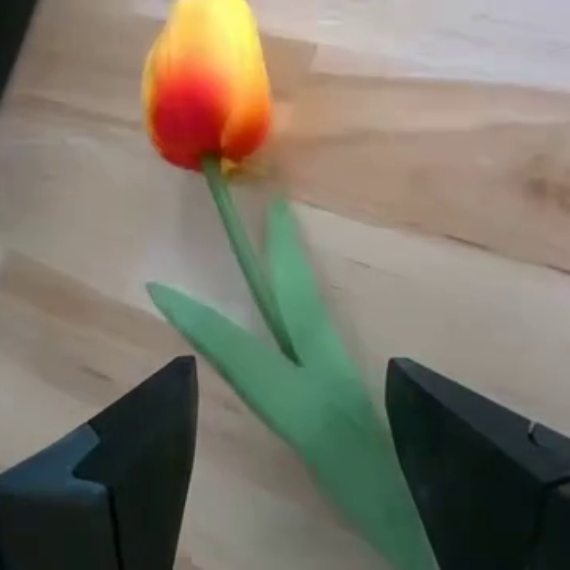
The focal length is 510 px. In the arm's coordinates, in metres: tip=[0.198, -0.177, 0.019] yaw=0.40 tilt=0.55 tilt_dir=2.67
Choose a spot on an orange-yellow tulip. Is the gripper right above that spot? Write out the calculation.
Orange-yellow tulip: pixel (208, 83)
Spot straight below the gripper: (316, 370)
Gap right in the image ≈ -0.022 m
Gap up in the image ≈ 0.071 m
Image right, in the arm's axes = (cos(yaw), sin(yaw)) = (cos(0.40), sin(0.40)) = (0.921, 0.389)
Image up, in the arm's axes = (-sin(yaw), cos(yaw)) = (-0.389, 0.921)
Move = gap right × image right + gap up × image up = -0.022 × (0.921, 0.389) + 0.071 × (-0.389, 0.921) = (-0.048, 0.057) m
Target = tip + move = (0.198, -0.177) + (-0.048, 0.057) = (0.150, -0.120) m
Length of the move = √((-0.048)² + 0.057²) = 0.075 m
Lined up (within 0.02 m)? 0.075 ≥ 0.02, so no
